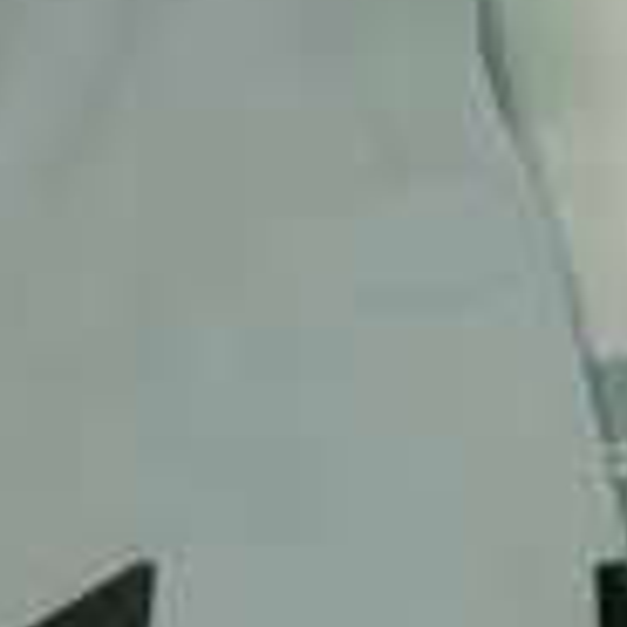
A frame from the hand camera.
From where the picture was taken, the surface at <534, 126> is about 24.7 cm away.
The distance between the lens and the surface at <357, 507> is 29.4 cm.
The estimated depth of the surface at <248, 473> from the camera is 30.3 cm.
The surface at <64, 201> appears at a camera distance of 29.4 cm.
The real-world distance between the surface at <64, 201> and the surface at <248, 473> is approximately 6.3 cm.
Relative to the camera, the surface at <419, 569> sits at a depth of 29.4 cm.
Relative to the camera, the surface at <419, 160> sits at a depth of 25.9 cm.
